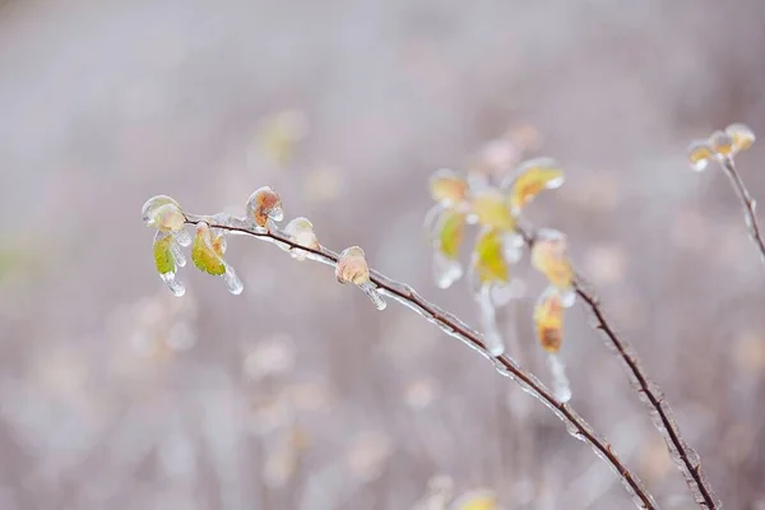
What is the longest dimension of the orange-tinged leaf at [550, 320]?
1.6 cm
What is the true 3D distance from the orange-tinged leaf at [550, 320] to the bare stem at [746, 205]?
9.0 cm
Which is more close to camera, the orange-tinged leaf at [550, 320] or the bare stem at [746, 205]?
The orange-tinged leaf
